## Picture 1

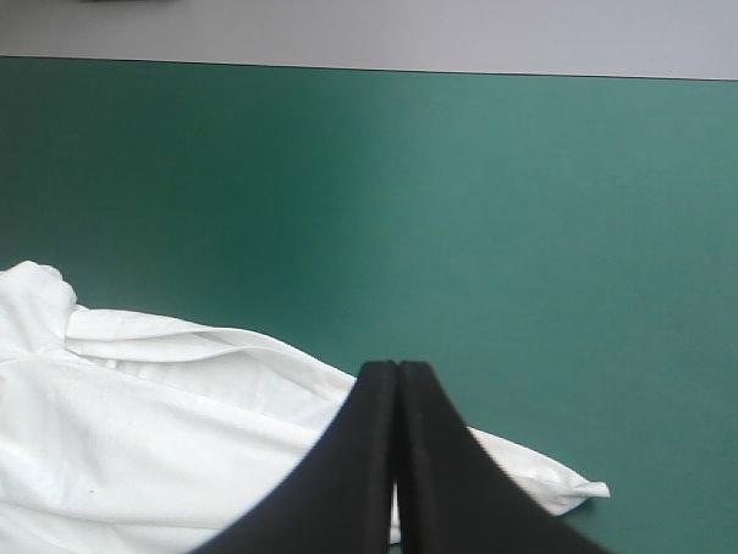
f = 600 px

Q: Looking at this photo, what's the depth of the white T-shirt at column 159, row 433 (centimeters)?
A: 44.6cm
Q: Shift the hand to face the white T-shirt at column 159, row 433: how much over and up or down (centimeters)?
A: left 17.1cm / down 21.3cm
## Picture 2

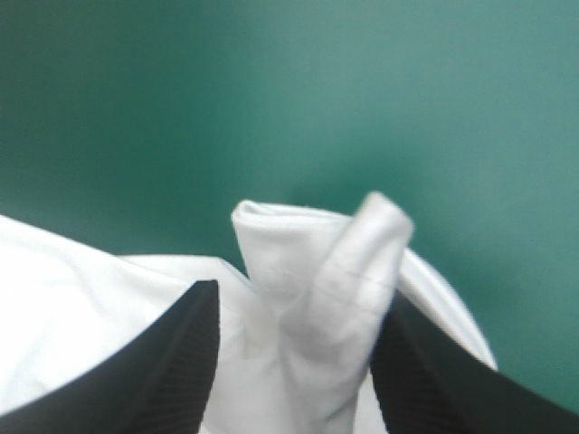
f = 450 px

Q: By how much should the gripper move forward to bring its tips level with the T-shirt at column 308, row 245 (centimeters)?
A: 1.5cm
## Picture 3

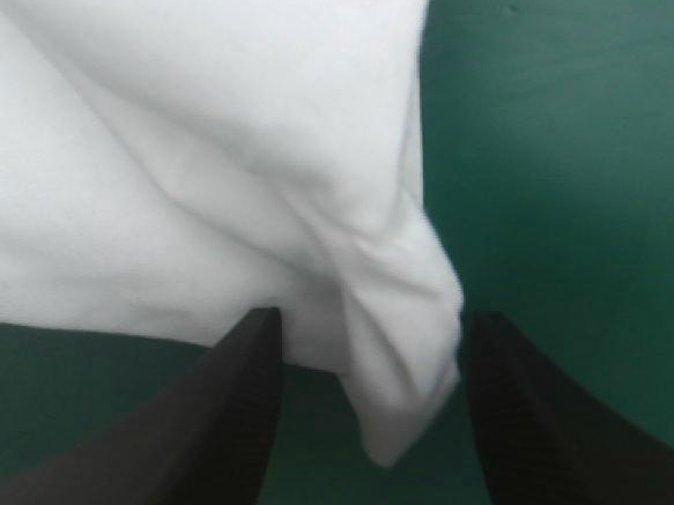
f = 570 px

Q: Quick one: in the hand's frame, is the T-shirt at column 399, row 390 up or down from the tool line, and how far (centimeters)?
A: down 0.2cm
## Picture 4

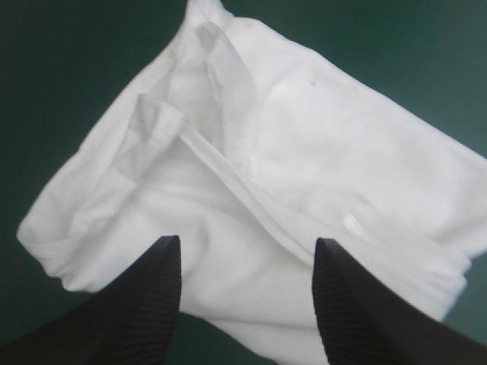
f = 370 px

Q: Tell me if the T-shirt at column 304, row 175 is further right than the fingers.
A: yes
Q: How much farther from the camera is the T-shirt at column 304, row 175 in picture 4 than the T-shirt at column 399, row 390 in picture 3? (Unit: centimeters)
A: 14.1cm
